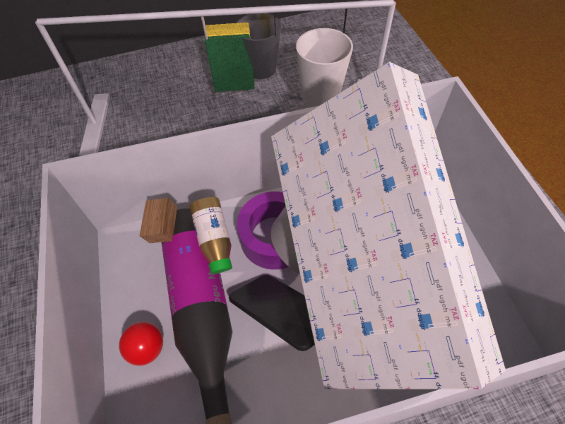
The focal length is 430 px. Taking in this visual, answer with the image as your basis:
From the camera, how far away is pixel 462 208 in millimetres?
697

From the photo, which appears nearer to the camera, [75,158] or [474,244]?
[75,158]

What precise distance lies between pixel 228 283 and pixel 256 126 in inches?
9.39

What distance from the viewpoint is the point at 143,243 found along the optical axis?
68.7 cm

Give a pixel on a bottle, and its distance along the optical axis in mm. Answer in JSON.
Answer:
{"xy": [198, 316], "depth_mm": 543}

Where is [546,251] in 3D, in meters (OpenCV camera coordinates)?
(0.328, 0.049, 0.529)

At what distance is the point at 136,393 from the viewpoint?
56.7cm

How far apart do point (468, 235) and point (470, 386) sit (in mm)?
378

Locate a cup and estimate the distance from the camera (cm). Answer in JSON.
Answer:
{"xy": [320, 75], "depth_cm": 66.8}

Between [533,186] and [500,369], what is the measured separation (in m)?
0.26

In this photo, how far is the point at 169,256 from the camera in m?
0.60

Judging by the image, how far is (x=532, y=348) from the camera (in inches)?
23.10

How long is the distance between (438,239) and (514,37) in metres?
2.17

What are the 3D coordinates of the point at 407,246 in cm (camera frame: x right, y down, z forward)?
(11.5, 3.2, 38.9)

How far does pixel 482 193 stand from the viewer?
24.89 inches

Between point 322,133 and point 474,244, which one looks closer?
point 322,133

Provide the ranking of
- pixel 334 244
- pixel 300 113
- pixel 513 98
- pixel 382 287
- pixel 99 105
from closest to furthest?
pixel 382 287 → pixel 334 244 → pixel 300 113 → pixel 99 105 → pixel 513 98

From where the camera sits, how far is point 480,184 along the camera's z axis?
2.073ft

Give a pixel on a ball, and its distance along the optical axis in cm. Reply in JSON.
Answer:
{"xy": [140, 343], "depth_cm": 54.7}

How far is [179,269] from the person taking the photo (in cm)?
58.0
